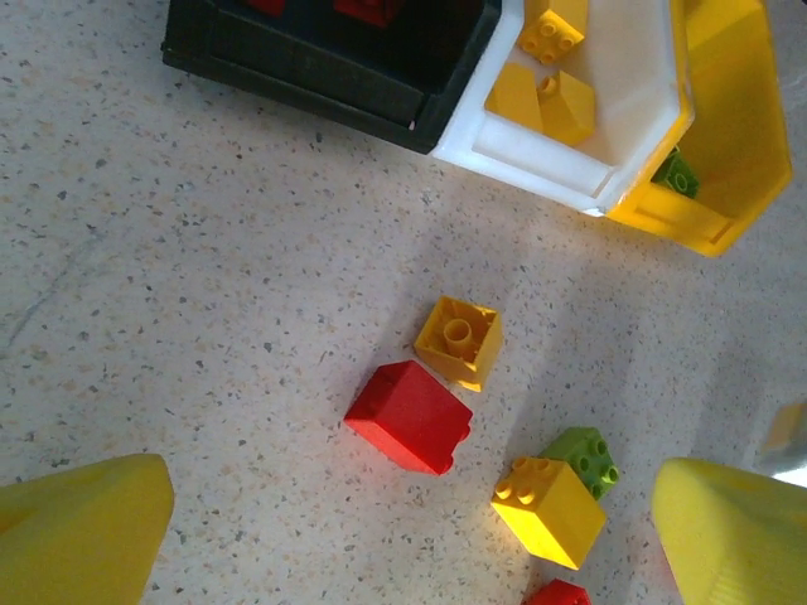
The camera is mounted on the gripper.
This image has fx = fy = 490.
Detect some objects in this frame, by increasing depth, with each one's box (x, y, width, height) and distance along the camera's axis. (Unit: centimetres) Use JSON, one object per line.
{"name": "red toy block", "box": [344, 360, 129, 115], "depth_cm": 19.9}
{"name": "black plastic bin", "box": [163, 0, 338, 153], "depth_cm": 21.3}
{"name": "yellow toy block", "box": [492, 458, 115, 112], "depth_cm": 22.5}
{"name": "yellow toy block", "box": [415, 296, 88, 96], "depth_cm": 23.1}
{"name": "green toy block", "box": [538, 427, 81, 73], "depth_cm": 26.1}
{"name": "yellow toy block", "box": [485, 63, 57, 69], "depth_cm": 26.3}
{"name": "yellow toy block", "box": [537, 71, 58, 75], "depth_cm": 28.4}
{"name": "white plastic bin", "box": [431, 0, 257, 216], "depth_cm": 28.5}
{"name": "yellow toy block", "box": [517, 0, 71, 64], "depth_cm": 30.1}
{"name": "yellow plastic bin", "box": [608, 0, 184, 256], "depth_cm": 34.2}
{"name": "green toy block", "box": [652, 147, 48, 52], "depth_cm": 35.0}

